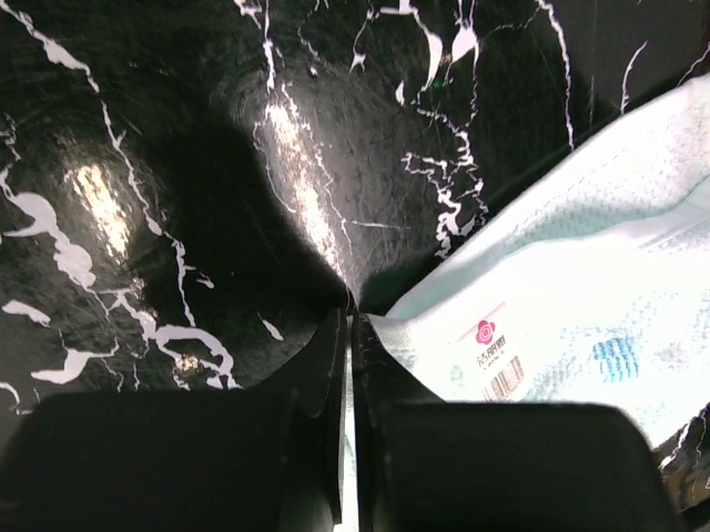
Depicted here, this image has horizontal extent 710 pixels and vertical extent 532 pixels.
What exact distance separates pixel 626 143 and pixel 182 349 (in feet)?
0.569

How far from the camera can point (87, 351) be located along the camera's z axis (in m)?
0.128

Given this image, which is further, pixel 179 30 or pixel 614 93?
pixel 614 93

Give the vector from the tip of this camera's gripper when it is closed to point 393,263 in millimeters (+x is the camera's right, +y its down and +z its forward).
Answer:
(15, -22, 2)

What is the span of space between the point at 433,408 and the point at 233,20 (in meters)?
0.110

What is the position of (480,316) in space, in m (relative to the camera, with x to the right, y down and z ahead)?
(0.046, 0.017, 0.160)

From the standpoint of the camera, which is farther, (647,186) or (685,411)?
(685,411)

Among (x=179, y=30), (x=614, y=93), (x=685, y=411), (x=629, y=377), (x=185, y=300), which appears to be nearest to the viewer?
(x=179, y=30)

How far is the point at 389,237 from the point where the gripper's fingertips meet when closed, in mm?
33

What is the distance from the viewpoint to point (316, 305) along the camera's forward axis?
14.8 cm

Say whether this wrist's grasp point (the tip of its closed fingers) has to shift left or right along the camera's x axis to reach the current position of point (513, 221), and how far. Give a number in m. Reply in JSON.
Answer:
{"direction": "right", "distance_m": 0.058}

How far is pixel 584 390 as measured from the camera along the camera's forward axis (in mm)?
185

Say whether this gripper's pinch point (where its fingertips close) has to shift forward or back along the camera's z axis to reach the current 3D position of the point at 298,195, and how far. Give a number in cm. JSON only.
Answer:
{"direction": "back", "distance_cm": 1.9}

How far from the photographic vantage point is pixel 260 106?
11.7 centimetres

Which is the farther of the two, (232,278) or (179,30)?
(232,278)

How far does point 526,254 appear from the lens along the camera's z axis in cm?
15.5

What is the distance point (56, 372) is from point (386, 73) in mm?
132

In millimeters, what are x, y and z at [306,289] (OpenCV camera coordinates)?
(-17, 7, 144)

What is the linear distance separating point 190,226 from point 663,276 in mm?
178

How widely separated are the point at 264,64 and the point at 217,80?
0.042ft

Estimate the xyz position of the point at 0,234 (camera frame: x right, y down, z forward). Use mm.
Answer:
(-91, -9, 109)

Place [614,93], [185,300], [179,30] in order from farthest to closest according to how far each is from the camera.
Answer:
[614,93]
[185,300]
[179,30]

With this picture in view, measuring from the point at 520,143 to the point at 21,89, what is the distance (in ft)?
0.469

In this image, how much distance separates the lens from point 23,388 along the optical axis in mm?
126

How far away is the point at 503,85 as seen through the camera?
138mm

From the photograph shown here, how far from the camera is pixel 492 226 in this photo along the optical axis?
6.06 inches

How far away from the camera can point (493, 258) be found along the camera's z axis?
157mm
